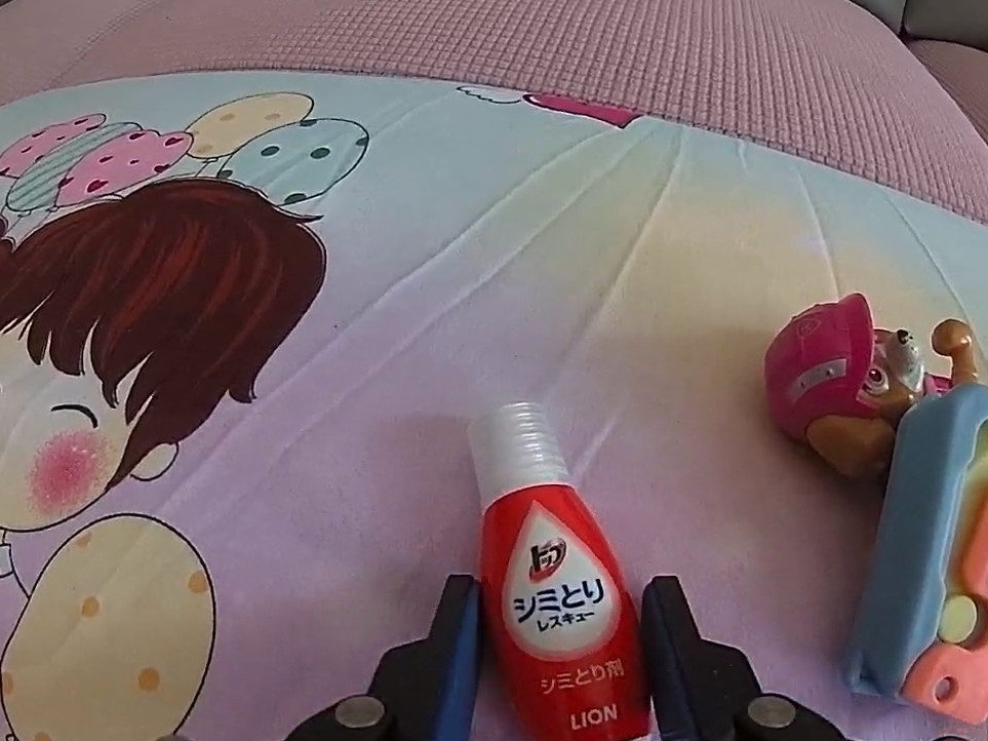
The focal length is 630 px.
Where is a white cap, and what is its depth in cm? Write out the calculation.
Position in the image: (516, 447)
Edges: (474, 463), (555, 439)
Apparent size = √((555 − 474)² + (463 − 439)²) = 84 px
Physical size ≈ 1.8 cm
Depth = focal length × physical size ÷ apparent size = 630 × 1.8 ÷ 84 = 13.5 cm
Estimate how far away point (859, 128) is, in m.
0.30
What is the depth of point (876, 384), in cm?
13.4
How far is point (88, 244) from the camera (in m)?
0.17
